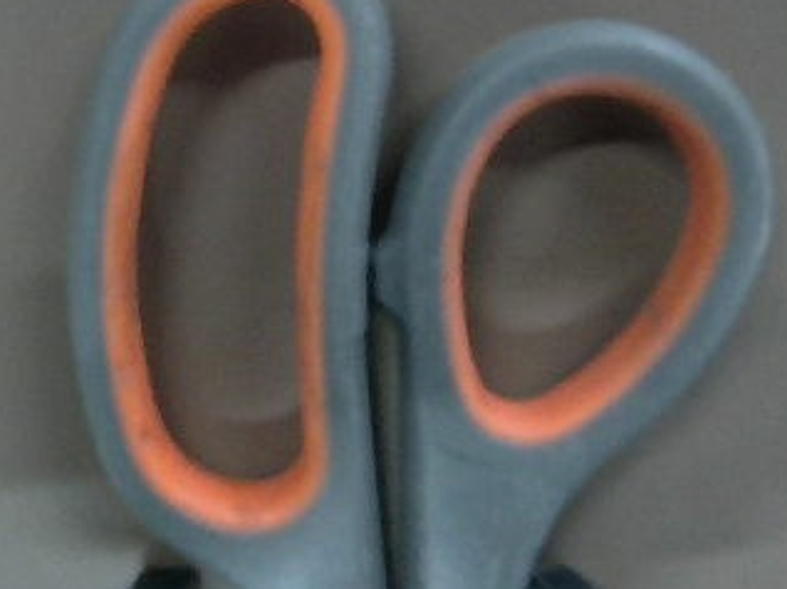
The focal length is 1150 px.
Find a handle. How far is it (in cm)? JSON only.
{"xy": [295, 535], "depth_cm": 13.4}
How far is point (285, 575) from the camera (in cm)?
13.5
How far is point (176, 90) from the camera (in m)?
0.137
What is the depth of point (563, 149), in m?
0.137
